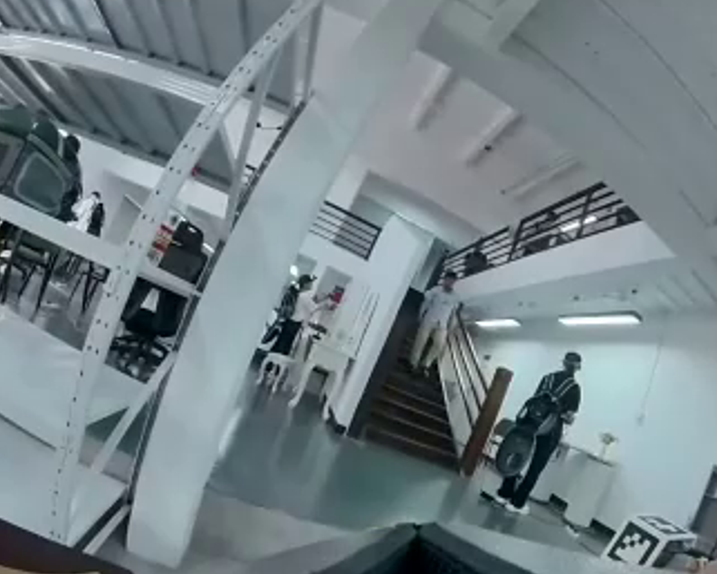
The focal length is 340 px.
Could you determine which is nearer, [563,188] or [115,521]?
[115,521]

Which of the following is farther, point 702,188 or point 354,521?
point 702,188

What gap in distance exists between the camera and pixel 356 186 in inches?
306.17

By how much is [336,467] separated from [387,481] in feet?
1.371

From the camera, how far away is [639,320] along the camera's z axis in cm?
283.3

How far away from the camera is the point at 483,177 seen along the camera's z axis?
8.273 metres

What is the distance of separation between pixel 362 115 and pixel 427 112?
7251 mm

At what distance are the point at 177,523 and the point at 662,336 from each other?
4.525 m

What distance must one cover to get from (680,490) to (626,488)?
1.930 feet

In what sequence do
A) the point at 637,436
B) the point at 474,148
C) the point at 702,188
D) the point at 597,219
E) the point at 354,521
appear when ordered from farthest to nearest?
the point at 474,148 > the point at 597,219 > the point at 637,436 > the point at 702,188 > the point at 354,521

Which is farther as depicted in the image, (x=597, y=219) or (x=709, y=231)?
(x=597, y=219)

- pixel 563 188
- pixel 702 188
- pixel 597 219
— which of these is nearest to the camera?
pixel 702 188

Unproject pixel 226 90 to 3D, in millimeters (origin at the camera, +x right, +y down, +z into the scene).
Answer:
(-325, -486, 792)

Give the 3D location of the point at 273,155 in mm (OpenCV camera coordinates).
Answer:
(-325, -505, 1294)

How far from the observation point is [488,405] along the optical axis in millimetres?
3352

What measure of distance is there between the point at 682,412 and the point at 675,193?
216.2 centimetres

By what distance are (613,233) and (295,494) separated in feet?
11.298

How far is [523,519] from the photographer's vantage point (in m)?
2.234

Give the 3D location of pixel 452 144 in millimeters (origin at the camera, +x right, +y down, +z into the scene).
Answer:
(2226, -3633, 8167)

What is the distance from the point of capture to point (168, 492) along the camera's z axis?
1.026 m

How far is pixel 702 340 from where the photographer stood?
7.794ft

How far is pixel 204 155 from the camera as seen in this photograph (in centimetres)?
116.2

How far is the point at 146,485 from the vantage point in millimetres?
1014
